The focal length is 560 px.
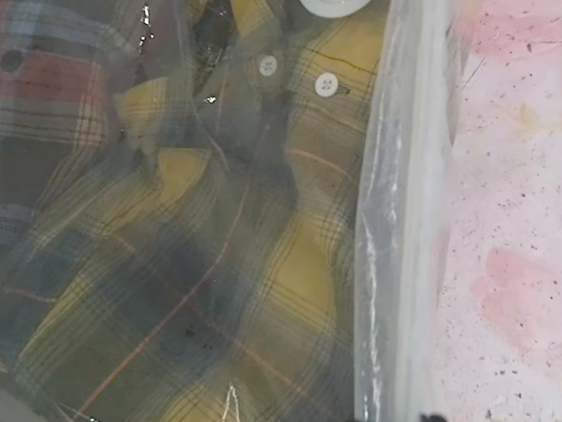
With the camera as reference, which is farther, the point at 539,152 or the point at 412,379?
the point at 539,152

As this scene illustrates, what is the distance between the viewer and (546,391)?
1.001 feet

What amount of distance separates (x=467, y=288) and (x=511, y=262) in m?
0.03

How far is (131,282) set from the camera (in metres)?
0.32

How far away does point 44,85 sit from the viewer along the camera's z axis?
1.165 feet

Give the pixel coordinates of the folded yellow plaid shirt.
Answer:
[212,211]

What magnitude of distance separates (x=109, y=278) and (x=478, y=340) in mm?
204

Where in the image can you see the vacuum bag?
(407, 187)

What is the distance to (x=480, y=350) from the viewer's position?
12.54 inches

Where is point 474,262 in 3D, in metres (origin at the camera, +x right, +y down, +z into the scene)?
(0.119, 0.030, 0.332)

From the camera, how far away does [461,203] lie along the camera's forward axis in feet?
1.13

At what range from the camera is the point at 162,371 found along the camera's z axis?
0.30m

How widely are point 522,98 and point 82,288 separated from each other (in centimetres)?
28.4

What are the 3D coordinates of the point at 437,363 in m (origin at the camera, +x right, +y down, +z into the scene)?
(0.092, 0.082, 0.323)

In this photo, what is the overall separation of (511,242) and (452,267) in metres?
0.04

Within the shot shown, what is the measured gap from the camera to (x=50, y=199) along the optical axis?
0.34 meters

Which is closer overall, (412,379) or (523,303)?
(412,379)

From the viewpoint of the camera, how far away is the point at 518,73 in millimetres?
359
